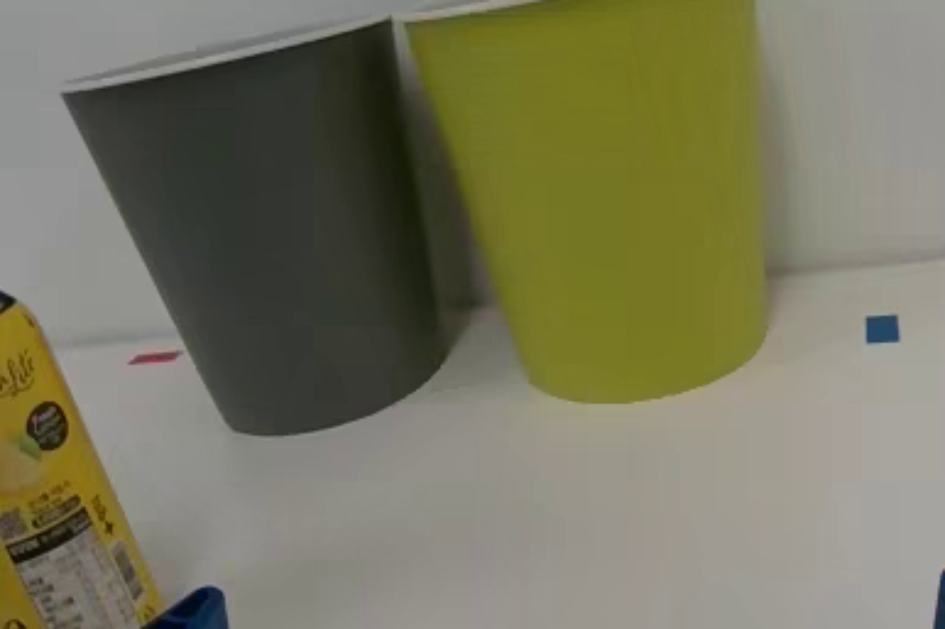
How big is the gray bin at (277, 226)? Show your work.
True span: about 23.8 cm
Opposite edges: (225, 48), (347, 423)
Span in pixels = sqrt((347 - 225)^2 + (423 - 48)^2) = 394 px
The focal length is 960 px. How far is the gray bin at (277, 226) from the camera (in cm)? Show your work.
Distance = focal length * true span / span in pixels = 960 * 23.8 / 394 = 58.0 cm
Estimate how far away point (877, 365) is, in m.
0.547
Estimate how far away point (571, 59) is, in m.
0.471
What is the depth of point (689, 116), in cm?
50.0
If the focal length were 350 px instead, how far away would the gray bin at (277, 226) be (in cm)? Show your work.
Distance = focal length * true span / span in pixels = 350 * 23.8 / 394 = 21.1 cm
